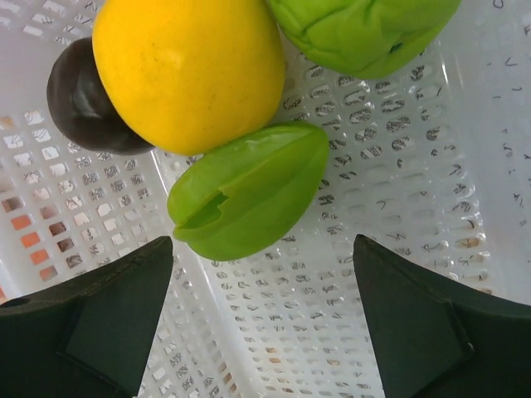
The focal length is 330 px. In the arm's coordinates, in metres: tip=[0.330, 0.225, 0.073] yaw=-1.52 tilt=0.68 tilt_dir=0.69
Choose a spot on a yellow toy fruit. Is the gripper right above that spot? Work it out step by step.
Yellow toy fruit: pixel (191, 70)
Where the gripper would land: (274, 234)
Gap right in the picture: about -0.015 m
Gap up in the picture: about 0.073 m
Picture right, in the arm's axes = (cos(yaw), sin(yaw)) = (cos(-1.52), sin(-1.52)) = (0.051, -0.999)
Picture up, in the arm's axes = (-sin(yaw), cos(yaw)) = (0.999, 0.051)
Move = gap right * picture right + gap up * picture up = -0.015 * (0.051, -0.999) + 0.073 * (0.999, 0.051) = (0.072, 0.019) m
Goal = tip + move = (0.330, 0.225) + (0.072, 0.019) = (0.402, 0.244) m
Distance to move = sqrt(0.072^2 + 0.019^2) = 0.074 m
Lined up (within 0.02 m)? 0.074 >= 0.02, so no
